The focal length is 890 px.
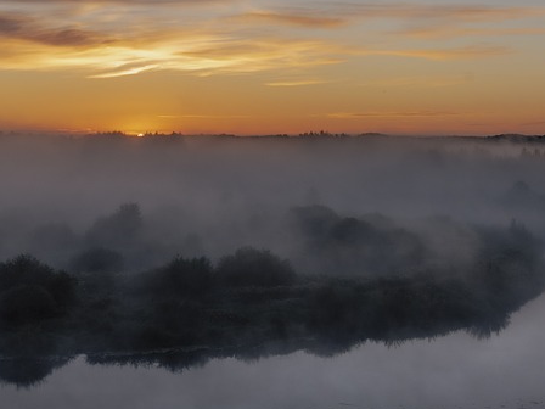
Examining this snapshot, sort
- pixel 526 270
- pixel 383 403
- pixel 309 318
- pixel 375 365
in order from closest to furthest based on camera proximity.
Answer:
pixel 383 403 < pixel 375 365 < pixel 309 318 < pixel 526 270

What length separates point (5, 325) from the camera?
42923 millimetres

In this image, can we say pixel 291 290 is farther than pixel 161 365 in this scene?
Yes

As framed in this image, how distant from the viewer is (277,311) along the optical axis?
47.1 m

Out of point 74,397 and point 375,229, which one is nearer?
point 74,397

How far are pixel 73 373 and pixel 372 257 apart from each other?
2999 centimetres

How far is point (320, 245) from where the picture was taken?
6648 centimetres

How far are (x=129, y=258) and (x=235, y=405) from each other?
31.1 m

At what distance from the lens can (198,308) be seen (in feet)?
152

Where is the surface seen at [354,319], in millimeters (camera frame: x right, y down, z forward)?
(4379, 6129, 47262)

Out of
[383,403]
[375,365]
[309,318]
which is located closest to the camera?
[383,403]

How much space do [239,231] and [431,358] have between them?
3610 cm

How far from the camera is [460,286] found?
53.9 m

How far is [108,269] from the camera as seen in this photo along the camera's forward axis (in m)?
57.9

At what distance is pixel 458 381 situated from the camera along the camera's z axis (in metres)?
36.7

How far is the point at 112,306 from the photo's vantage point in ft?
152

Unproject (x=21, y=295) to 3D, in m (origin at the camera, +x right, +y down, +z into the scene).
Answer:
(-12.14, 4.38, 43.53)

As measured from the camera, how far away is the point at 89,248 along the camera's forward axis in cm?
6315

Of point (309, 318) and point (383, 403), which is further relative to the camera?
point (309, 318)

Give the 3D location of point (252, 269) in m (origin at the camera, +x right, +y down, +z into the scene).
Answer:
(-1.19, 3.88, 52.99)

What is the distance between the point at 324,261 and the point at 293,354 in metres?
20.7

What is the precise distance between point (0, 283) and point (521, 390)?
26.9 m

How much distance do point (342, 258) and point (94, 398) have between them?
3090cm
